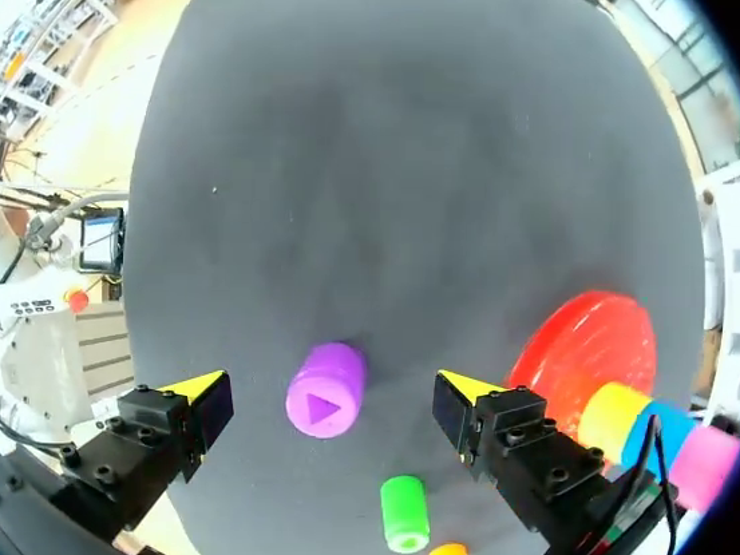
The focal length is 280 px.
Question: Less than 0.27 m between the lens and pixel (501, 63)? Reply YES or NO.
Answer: YES

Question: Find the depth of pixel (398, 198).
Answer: 0.159 m

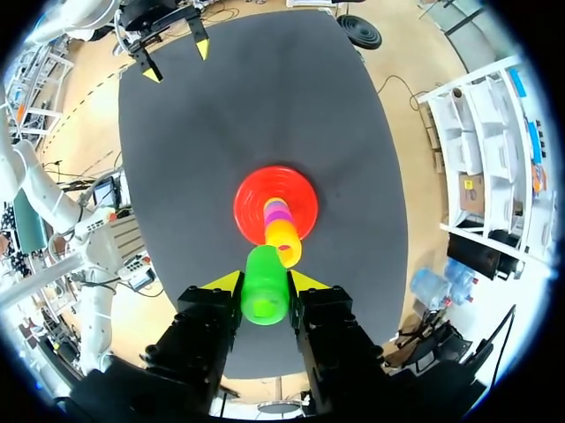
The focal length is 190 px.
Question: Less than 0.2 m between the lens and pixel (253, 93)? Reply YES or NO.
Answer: NO

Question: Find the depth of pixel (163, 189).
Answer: 0.385 m

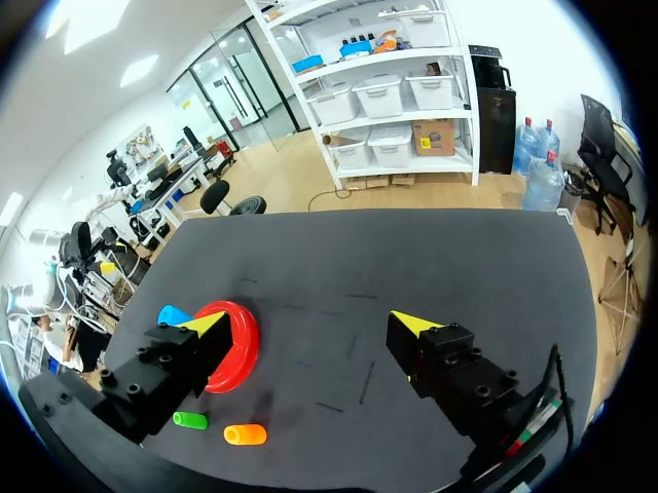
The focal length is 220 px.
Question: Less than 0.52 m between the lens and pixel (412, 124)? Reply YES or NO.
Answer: NO

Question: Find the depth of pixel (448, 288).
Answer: 0.246 m

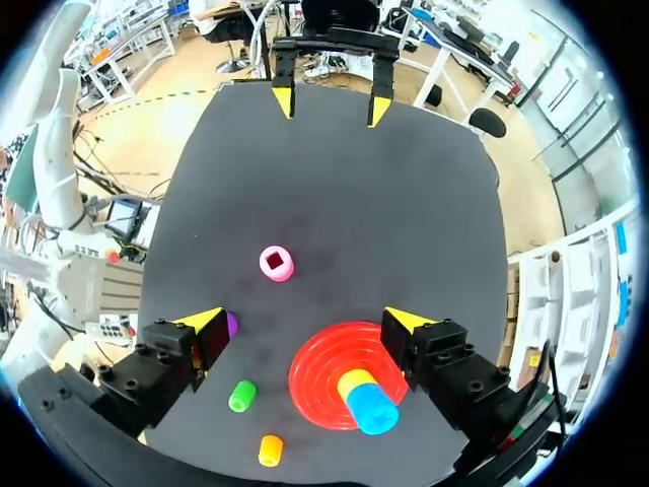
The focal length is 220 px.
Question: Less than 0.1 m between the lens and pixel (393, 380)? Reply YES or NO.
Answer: NO

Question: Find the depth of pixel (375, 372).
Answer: 0.231 m

